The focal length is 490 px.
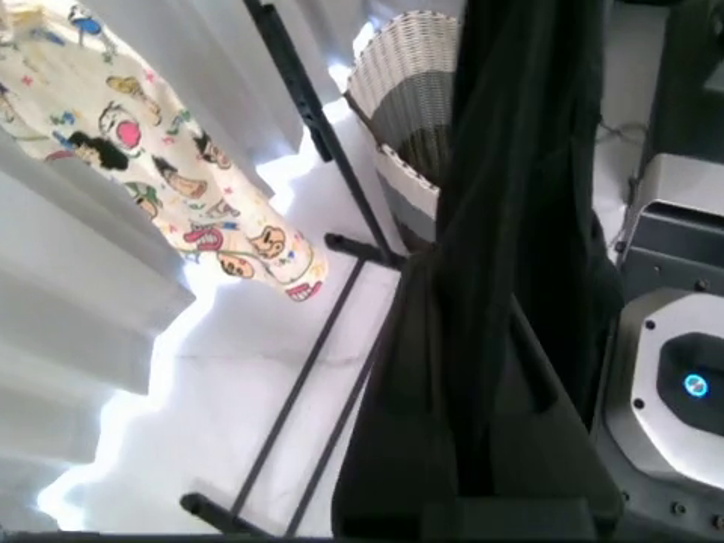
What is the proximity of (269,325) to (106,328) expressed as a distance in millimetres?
366

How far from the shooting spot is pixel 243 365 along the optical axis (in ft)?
4.140

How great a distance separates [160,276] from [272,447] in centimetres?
48.4

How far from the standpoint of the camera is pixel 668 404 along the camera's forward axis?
0.325 m

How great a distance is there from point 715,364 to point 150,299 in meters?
1.155

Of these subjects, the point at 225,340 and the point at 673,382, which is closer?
the point at 673,382

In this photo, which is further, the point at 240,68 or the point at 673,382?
the point at 240,68

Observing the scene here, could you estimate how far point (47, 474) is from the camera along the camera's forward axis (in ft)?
3.708

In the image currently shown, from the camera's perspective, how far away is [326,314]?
1283 mm

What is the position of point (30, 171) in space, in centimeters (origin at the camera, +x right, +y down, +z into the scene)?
(-58.2, -17.8, 91.4)

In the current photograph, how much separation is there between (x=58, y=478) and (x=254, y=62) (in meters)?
1.110

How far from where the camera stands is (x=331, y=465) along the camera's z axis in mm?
1104

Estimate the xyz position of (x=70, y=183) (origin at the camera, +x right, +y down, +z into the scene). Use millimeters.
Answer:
(-556, -170, 986)

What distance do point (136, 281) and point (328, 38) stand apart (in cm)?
93.1

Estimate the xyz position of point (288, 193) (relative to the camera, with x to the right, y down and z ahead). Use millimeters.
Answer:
(-210, -228, 1461)

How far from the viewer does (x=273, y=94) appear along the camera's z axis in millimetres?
1416

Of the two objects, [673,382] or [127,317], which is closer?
[673,382]

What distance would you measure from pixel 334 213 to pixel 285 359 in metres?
0.433

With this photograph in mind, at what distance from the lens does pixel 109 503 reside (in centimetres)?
116.8

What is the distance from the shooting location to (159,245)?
1197 mm

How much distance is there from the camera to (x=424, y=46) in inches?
43.24
